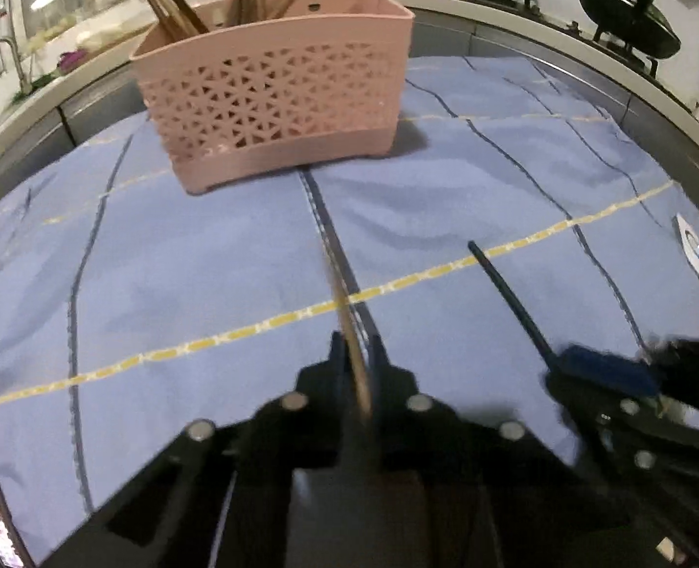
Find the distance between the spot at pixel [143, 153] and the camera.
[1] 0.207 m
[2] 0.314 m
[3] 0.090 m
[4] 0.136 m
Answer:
1
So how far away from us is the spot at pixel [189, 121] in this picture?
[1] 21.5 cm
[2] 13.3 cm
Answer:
2
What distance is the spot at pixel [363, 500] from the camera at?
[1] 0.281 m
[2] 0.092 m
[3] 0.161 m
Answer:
2
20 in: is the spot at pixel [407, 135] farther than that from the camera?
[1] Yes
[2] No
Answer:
2
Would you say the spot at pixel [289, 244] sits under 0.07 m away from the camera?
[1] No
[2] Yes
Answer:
1
